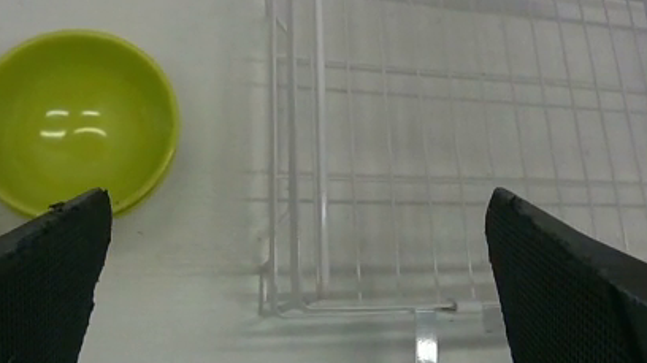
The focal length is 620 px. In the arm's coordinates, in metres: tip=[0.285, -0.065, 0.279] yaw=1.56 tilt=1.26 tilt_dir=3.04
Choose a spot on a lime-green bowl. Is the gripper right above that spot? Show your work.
Lime-green bowl: pixel (73, 111)
Going straight down, the gripper lands at: (186, 332)
Offset right in the picture ~ -0.083 m
Offset up in the picture ~ 0.124 m
Picture right, in the arm's axes = (cos(yaw), sin(yaw)) = (cos(1.56), sin(1.56)) = (0.011, 1.000)
Picture up, in the arm's axes = (-sin(yaw), cos(yaw)) = (-1.000, 0.011)
Move = offset right * picture right + offset up * picture up = -0.083 * (0.011, 1.000) + 0.124 * (-1.000, 0.011) = (-0.125, -0.082) m
Goal = tip + move = (0.285, -0.065) + (-0.125, -0.082) = (0.160, -0.147) m
Distance to move = sqrt((-0.125)**2 + (-0.082)**2) = 0.149 m
Lined up (within 0.02 m)? 0.149 >= 0.02, so no
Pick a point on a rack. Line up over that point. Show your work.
Rack: pixel (462, 53)
Going straight down, the gripper lands at: (186, 332)
Offset right in the picture ~ 0.205 m
Offset up in the picture ~ 0.228 m
Picture right, in the arm's axes = (cos(yaw), sin(yaw)) = (cos(1.56), sin(1.56)) = (0.011, 1.000)
Picture up, in the arm's axes = (-sin(yaw), cos(yaw)) = (-1.000, 0.011)
Move = offset right * picture right + offset up * picture up = 0.205 * (0.011, 1.000) + 0.228 * (-1.000, 0.011) = (-0.226, 0.208) m
Goal = tip + move = (0.285, -0.065) + (-0.226, 0.208) = (0.059, 0.143) m
Distance to move = sqrt((-0.226)**2 + 0.208**2) = 0.307 m
Lined up to begin with (within 0.02 m)? 0.307 >= 0.02, so no
